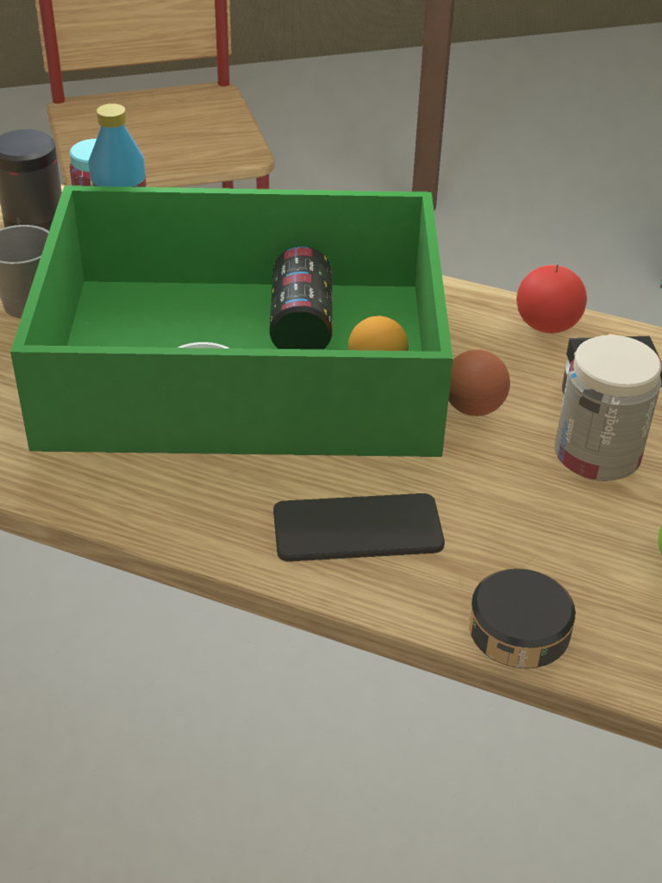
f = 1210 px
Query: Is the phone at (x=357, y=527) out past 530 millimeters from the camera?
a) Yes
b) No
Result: a) Yes
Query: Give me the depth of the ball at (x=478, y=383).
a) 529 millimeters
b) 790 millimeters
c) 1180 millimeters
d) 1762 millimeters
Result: c) 1180 millimeters
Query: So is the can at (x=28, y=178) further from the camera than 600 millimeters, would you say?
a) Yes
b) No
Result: a) Yes
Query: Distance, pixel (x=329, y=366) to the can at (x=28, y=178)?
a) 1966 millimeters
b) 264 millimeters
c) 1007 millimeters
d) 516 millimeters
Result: d) 516 millimeters
